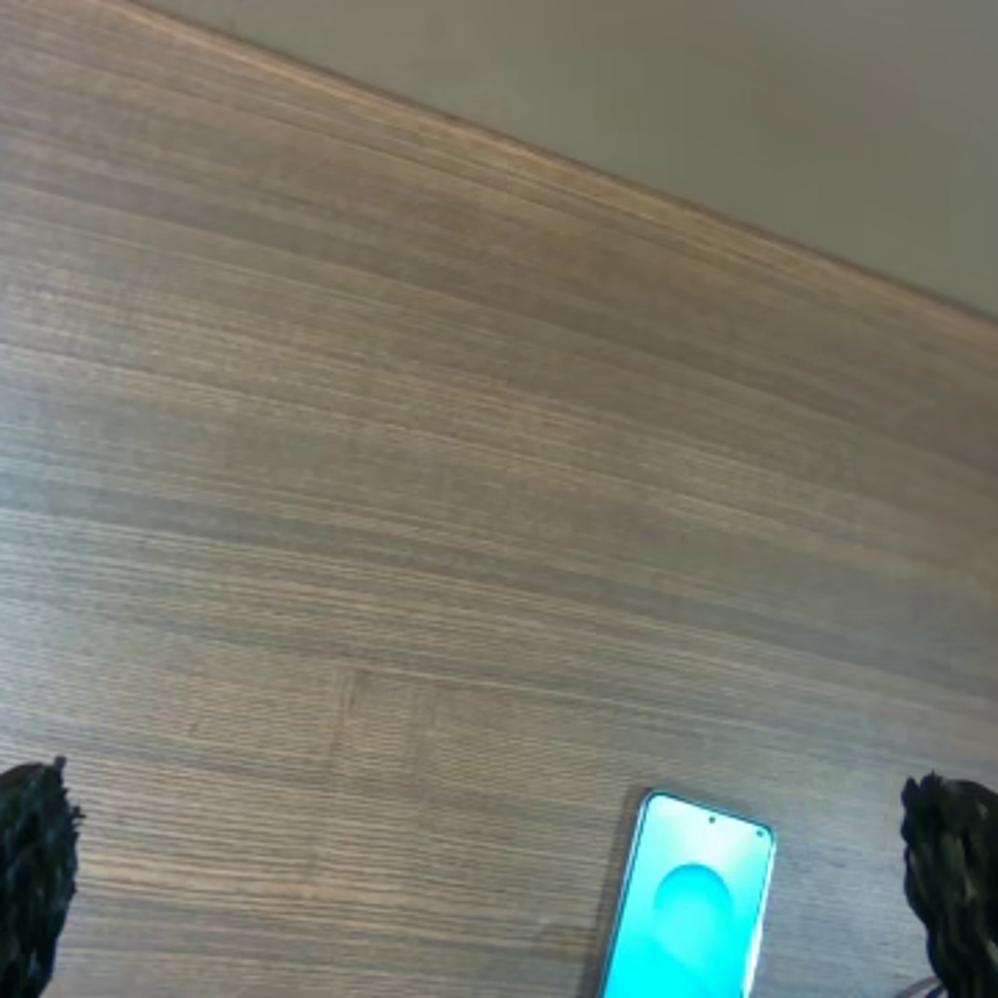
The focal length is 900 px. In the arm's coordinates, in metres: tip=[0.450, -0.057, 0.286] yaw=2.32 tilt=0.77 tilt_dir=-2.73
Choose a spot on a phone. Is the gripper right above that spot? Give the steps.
Phone: at (683, 952)
Going straight down, the gripper lands at: (282, 761)
Gap right in the picture ≈ 0.181 m
Gap up in the picture ≈ -0.082 m
Picture right, in the arm's axes = (cos(yaw), sin(yaw)) = (cos(2.32), sin(2.32)) = (-0.681, 0.732)
Picture up, in the arm's axes = (-sin(yaw), cos(yaw)) = (-0.732, -0.681)
Move = gap right × picture right + gap up × picture up = 0.181 × (-0.681, 0.732) + (-0.082) × (-0.732, -0.681) = (-0.063, 0.188) m
New position = tip + move = (0.450, -0.057) + (-0.063, 0.188) = (0.387, 0.131) m
Distance to move = √((-0.063)² + 0.188²) = 0.198 m
Lined up (within 0.02 m)? 0.198 ≥ 0.02, so no
